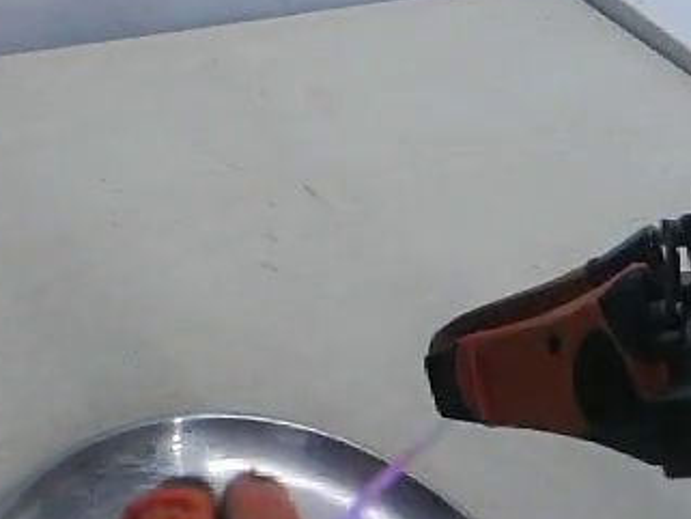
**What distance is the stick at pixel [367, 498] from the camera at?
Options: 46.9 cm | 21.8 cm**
46.9 cm

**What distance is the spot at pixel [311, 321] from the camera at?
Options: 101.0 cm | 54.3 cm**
54.3 cm

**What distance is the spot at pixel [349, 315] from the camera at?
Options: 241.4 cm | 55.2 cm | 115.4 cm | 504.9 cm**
55.2 cm

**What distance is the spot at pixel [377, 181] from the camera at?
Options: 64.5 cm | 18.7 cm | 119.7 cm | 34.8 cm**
64.5 cm

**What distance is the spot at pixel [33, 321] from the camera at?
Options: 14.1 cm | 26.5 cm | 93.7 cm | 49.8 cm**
49.8 cm

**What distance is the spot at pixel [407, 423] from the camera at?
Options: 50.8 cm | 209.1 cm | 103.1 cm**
50.8 cm

